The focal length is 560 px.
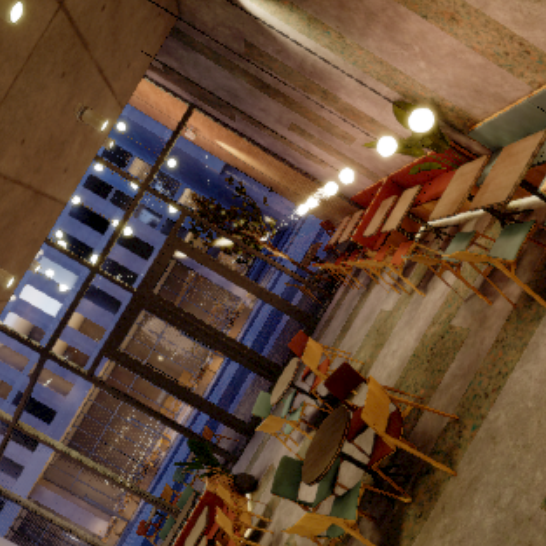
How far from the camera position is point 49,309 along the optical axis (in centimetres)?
4211

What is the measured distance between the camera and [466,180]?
543 cm

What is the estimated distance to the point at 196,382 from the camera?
32.7 metres

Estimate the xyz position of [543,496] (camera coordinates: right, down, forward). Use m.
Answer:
(1.62, 1.34, 3.41)

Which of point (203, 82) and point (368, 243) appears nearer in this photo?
point (368, 243)

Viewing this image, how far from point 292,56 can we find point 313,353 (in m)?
3.80

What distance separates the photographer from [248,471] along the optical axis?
1035cm

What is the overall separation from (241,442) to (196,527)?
444 cm

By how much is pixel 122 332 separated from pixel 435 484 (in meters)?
8.27

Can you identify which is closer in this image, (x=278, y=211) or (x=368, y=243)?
(x=368, y=243)

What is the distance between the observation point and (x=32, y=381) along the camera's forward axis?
11.6 metres

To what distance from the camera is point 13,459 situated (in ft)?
112

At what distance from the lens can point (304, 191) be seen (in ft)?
44.7

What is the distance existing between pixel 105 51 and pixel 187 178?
4202cm

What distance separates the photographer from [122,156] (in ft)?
218

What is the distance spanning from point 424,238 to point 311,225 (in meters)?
19.5

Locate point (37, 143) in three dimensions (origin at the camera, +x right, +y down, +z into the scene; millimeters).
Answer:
(-2399, -1308, 5581)

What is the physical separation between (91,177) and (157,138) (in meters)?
26.7

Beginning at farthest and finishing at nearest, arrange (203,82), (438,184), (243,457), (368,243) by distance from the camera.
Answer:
(243,457)
(203,82)
(368,243)
(438,184)

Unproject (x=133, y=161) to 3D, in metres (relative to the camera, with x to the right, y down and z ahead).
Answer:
(-15.23, -12.08, 60.00)

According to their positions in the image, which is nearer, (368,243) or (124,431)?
(368,243)

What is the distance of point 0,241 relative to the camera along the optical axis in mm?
6053

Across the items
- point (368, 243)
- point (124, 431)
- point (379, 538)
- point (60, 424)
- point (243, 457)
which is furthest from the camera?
point (124, 431)
